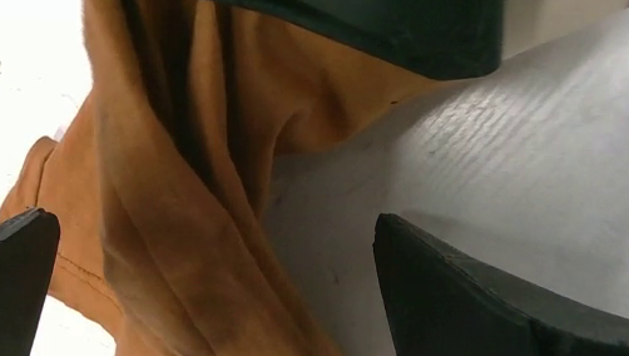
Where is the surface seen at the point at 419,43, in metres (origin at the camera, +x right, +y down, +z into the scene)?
(0.016, -0.022, 0.090)

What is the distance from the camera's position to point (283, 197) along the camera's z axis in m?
0.178

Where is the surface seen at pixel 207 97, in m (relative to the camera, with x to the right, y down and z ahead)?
(-0.020, -0.015, 0.099)

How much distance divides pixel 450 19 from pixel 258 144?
4.8 centimetres

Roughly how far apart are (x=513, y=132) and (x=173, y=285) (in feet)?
0.312

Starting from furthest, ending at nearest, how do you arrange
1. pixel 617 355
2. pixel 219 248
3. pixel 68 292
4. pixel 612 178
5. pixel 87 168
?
pixel 68 292 > pixel 87 168 > pixel 612 178 > pixel 219 248 > pixel 617 355

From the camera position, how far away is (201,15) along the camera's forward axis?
0.310 feet

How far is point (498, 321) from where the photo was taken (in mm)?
85

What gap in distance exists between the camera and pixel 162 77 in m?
0.097

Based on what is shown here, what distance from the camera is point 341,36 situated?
90 mm

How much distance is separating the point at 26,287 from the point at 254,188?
0.059 metres

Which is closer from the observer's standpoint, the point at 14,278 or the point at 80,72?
the point at 14,278

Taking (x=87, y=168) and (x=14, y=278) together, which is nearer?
(x=14, y=278)

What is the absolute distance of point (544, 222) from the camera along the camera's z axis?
0.485 feet

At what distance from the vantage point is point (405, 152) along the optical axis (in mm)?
161

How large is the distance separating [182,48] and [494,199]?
0.310 feet

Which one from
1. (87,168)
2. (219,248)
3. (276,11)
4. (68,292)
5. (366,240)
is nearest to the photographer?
(276,11)

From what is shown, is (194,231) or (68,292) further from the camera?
(68,292)

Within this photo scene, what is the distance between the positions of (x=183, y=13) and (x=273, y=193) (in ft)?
0.301

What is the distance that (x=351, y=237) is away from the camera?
17.0 cm

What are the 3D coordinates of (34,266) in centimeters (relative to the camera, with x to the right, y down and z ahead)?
(-6.9, 2.2, 12.5)

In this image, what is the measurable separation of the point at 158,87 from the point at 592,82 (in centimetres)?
10.4

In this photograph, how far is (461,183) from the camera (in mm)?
155
